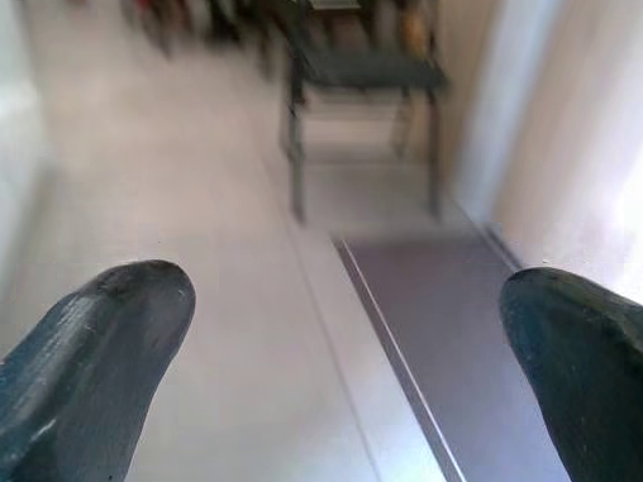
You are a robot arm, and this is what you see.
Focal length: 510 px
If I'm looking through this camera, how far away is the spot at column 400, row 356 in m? 1.105
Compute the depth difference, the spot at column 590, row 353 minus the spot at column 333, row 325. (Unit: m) -1.079
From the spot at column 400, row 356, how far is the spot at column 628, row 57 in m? 0.747
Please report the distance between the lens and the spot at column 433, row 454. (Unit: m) 0.945
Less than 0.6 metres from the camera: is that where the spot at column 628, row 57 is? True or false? False
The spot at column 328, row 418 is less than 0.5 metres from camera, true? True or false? False
